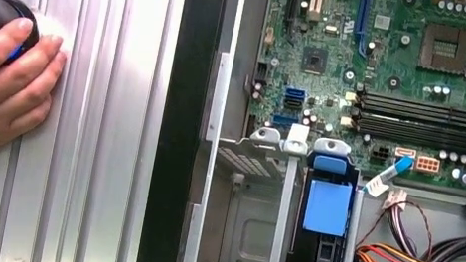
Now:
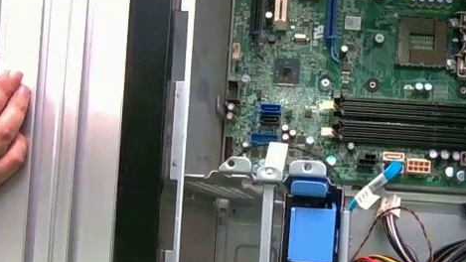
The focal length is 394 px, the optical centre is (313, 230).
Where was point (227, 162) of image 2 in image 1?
[257, 132]
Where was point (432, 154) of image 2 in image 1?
[442, 154]
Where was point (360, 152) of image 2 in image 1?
[374, 144]
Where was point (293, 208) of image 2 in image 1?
[313, 181]
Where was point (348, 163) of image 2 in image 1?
[362, 153]
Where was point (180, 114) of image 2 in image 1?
[221, 82]
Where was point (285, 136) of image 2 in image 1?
[306, 121]
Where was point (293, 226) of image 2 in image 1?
[312, 197]
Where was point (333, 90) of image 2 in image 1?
[356, 83]
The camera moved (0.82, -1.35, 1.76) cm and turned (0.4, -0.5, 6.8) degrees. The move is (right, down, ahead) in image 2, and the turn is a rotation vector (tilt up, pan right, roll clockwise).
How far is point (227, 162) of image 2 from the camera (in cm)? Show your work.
Match in image 1: (257, 132)
Lens distortion: small
Corrected for the turn = (257, 132) rotated by (-0.4, 0.5, -6.8) degrees = (250, 142)
Parallax in x = 250 - 227 = 23 px
Pixels from centre = 250 - 313 = -63 px
Depth = (focal length · move right - pixels from centre · move ahead) / parallax = (394 · 0.82 - (-63) · 1.76) / 23 = (323.08 - (-110.88)) / 23 = 433.96 / 23 = 18.9 cm
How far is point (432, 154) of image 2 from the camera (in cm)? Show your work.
Match in image 1: (442, 154)
Lens distortion: small
Corrected for the turn = (442, 154) rotated by (-0.4, 0.5, -6.8) degrees = (436, 142)
Parallax in y = 142 - 154 = -12 px
Pixels from centre = 142 - 230 = -88 px
Depth = (focal length · move down - pixels from centre · move ahead) / parallax = (394 · (-1.35) - (-88) · 1.76) / (-12) = (-531.9 - (-154.88)) / (-12) = -377.02 / (-12) = 31.4 cm
